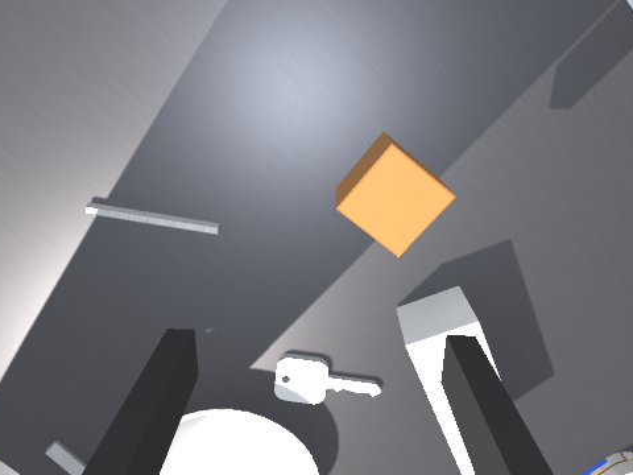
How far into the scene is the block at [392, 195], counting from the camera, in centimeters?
Relative to the camera, the block at [392, 195] sits at a depth of 16.6 cm.
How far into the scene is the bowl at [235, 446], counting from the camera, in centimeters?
Relative to the camera, the bowl at [235, 446] sits at a depth of 24.2 cm.
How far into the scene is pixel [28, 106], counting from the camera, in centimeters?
Relative to the camera, pixel [28, 106] sits at a depth of 18.8 cm.
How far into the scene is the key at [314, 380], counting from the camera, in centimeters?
Relative to the camera, the key at [314, 380] sits at a depth of 22.6 cm.
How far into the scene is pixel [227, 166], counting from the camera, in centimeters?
Relative to the camera, pixel [227, 166] sits at a depth of 19.4 cm.
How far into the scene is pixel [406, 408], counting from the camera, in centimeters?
Relative to the camera, pixel [406, 408] sits at a depth of 23.5 cm.
